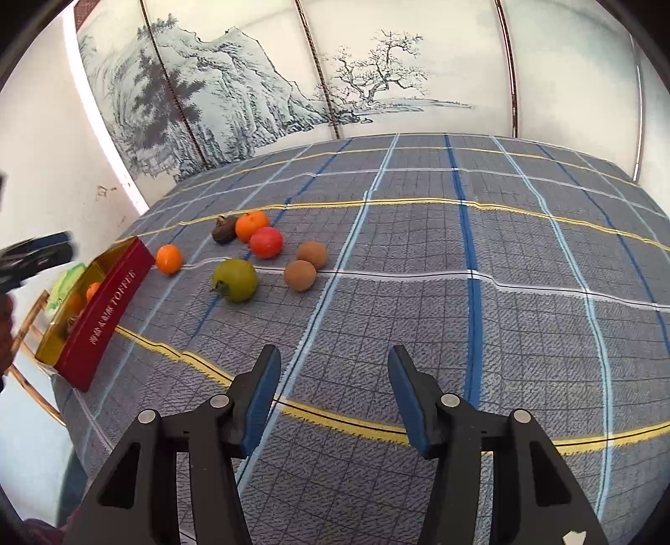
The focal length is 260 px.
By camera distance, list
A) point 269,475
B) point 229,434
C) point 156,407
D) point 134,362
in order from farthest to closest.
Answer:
point 134,362, point 156,407, point 269,475, point 229,434

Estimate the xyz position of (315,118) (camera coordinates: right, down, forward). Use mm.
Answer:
(-50, -471, 618)

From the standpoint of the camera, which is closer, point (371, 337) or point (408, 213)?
point (371, 337)

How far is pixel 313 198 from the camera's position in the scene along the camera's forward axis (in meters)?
0.32

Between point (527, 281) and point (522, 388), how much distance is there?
0.09 m

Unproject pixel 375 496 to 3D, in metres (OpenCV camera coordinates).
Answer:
(0.020, 0.099, 0.090)

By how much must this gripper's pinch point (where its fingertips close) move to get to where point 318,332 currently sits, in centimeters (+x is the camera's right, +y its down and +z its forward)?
(-1.1, -0.5, 4.0)

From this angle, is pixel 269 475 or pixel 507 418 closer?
pixel 507 418

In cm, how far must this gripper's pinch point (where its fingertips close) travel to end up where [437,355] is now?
5.8

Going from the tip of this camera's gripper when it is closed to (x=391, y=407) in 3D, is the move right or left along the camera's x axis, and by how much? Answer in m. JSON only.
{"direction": "right", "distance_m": 0.029}

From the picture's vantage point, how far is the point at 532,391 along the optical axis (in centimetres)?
10.0

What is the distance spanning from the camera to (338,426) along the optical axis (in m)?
0.12

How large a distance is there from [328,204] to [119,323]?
1.007 feet

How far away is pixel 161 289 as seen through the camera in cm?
26.4

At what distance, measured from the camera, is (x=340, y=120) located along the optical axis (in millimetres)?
609

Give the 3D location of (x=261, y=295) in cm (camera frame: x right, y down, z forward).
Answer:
(-5.9, 0.9, 20.8)

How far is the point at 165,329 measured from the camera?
0.683 ft

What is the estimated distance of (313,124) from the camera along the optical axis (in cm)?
63.3

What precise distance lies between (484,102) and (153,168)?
3.921 ft

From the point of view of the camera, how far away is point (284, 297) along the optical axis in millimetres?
201

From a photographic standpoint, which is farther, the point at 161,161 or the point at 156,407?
the point at 161,161

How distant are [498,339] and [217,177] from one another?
2.235 ft

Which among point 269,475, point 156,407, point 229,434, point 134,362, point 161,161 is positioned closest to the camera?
point 229,434

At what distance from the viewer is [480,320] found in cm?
14.1

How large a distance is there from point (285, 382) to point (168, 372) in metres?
0.10

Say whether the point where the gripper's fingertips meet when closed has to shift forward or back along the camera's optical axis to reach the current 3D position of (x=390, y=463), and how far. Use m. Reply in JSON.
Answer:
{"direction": "back", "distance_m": 0.029}

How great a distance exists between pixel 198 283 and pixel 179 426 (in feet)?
0.69
